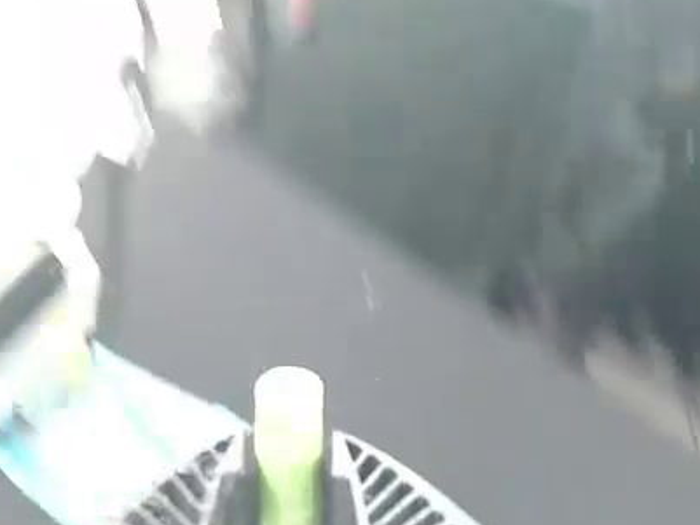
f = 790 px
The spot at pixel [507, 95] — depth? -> 0.740 m
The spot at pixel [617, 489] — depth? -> 0.452 m
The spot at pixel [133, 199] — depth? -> 0.567 m
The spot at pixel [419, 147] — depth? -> 0.815 m
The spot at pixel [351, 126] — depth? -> 0.843 m
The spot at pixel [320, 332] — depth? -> 0.500 m
